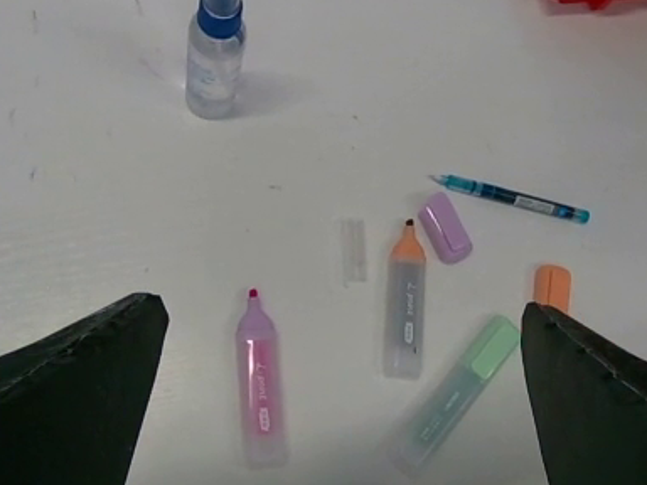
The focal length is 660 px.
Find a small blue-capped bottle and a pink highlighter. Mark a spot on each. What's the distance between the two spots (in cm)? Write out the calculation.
Small blue-capped bottle: at (218, 31), depth ≈ 34.0 cm
Pink highlighter: at (255, 337), depth ≈ 38.9 cm
Difference across the image ≈ 16.5 cm
Depth difference = 38.9 − 34.0 = 4.9 cm
Total distance = √(difference across the image² + depth difference²) = √(16.5² + 4.9²) = 17.2 cm
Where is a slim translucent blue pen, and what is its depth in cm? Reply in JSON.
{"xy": [464, 186], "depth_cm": 46.0}
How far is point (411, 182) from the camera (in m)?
0.453
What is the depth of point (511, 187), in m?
0.474
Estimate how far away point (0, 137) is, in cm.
38.8
